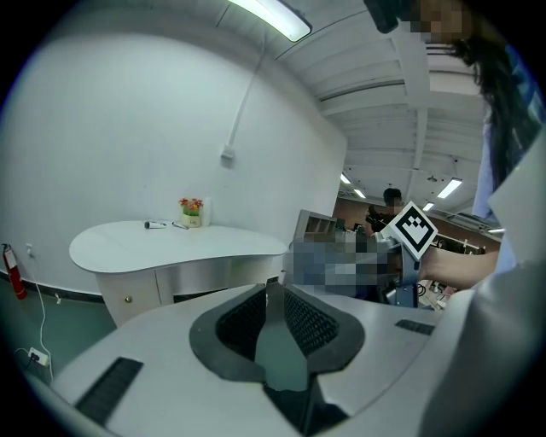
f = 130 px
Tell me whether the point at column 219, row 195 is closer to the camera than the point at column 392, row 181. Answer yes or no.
Yes

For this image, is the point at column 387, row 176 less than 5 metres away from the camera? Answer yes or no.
Yes

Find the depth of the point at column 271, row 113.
1.02 metres

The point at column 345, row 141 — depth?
1.96 metres

